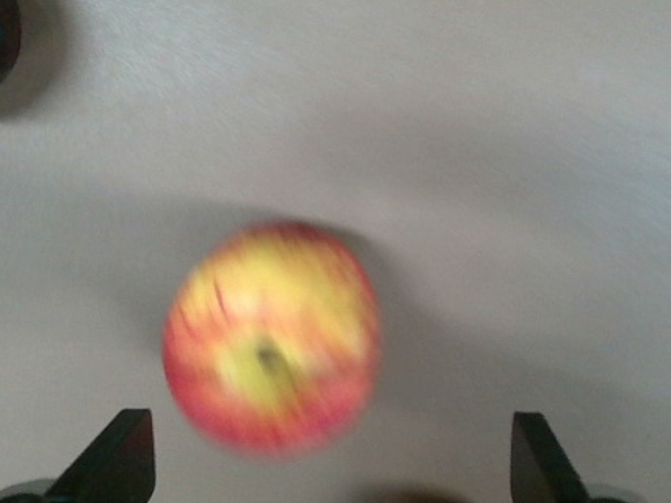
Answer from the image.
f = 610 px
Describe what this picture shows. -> A blurry red and yellow apple rests on a plain grey surface, with dark gripper fingers at the bottom and parts of dark objects at the edges.
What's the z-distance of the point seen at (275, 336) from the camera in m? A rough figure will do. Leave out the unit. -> 0.18
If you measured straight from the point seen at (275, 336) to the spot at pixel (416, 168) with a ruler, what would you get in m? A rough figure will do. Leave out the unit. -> 0.09
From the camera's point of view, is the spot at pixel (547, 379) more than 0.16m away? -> Yes.
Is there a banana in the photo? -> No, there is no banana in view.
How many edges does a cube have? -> A cube has twelve edges.
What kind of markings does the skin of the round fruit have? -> Blurry red and yellow streaks
